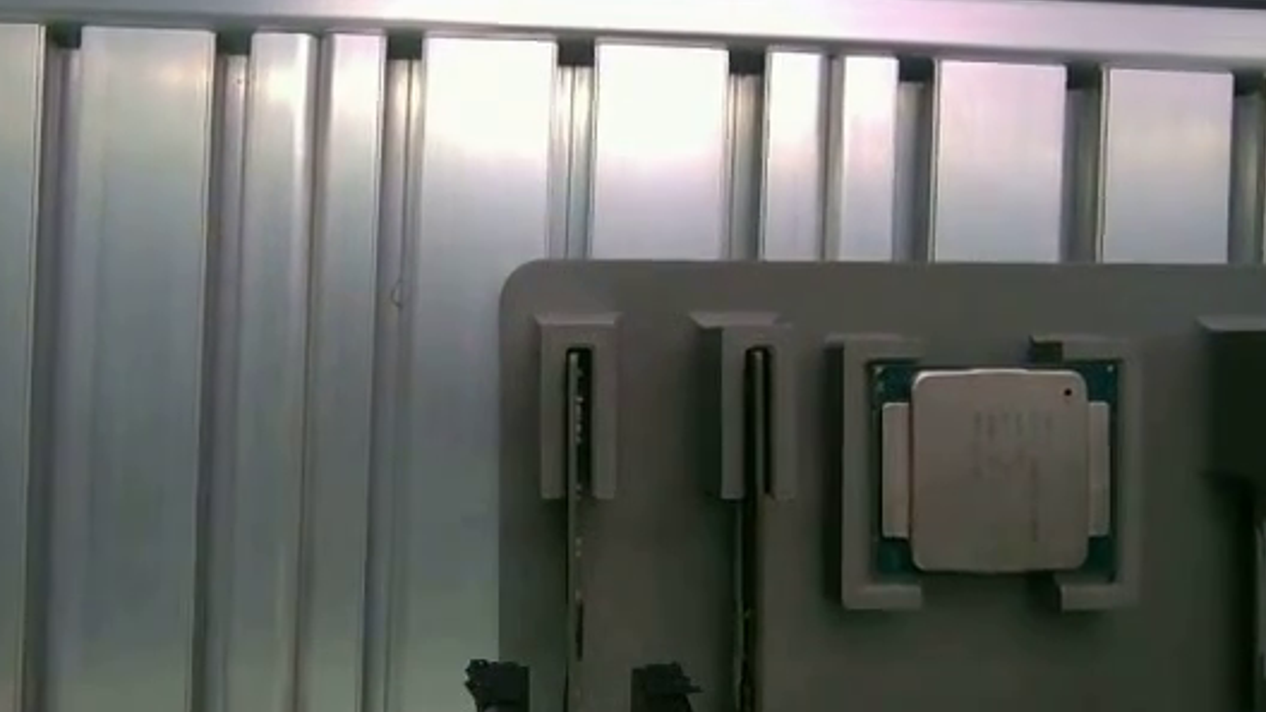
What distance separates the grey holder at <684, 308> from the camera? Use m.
0.212 m
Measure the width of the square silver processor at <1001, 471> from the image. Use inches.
1.5 in
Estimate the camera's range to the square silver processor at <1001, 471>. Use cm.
19.8 cm
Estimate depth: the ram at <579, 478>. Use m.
0.193 m
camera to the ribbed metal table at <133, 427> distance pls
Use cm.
21.8 cm
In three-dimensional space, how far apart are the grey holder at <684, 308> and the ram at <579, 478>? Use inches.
1.9 in
